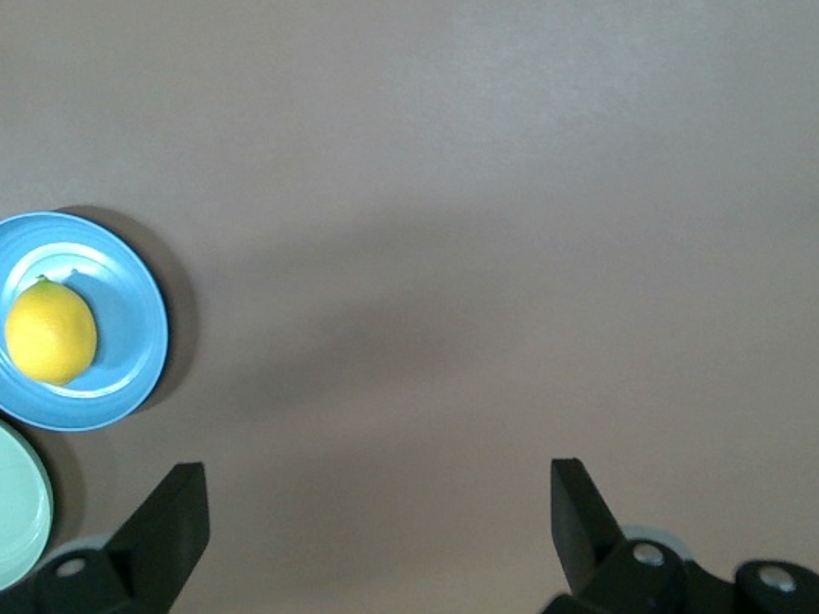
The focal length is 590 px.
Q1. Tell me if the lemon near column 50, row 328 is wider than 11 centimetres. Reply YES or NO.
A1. NO

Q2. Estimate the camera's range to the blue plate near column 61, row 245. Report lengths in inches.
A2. about 20.0 inches

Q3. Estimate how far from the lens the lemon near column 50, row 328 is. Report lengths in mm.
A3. about 468 millimetres

